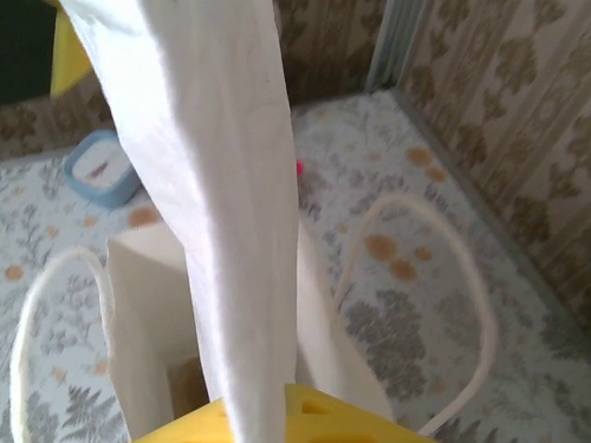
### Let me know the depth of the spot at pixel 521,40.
56.7 centimeters.

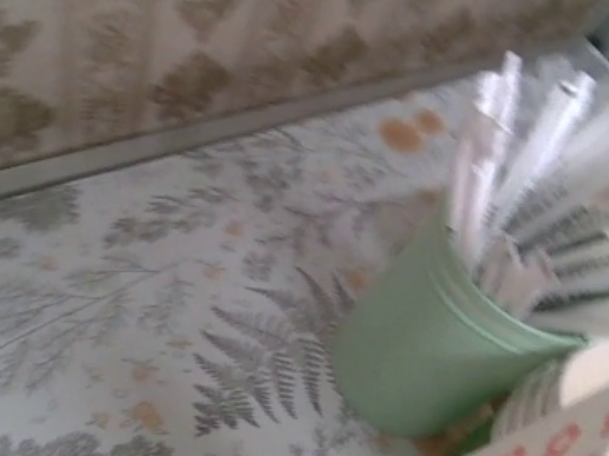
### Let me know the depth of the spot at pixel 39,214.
43.3 centimeters.

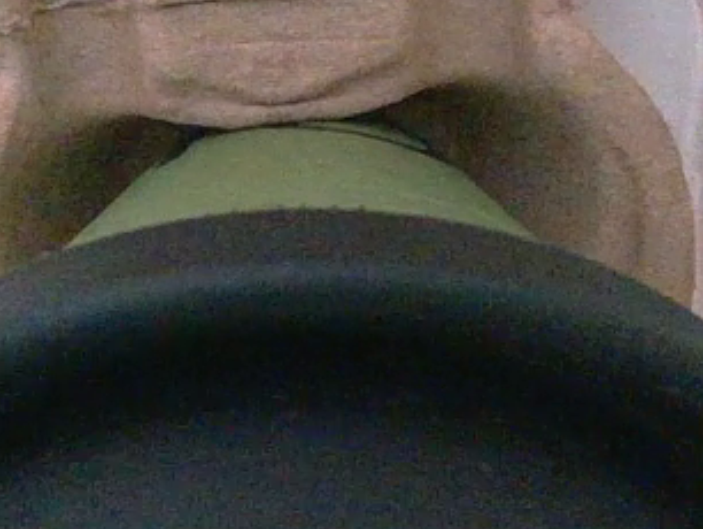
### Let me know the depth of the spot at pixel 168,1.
11.7 centimeters.

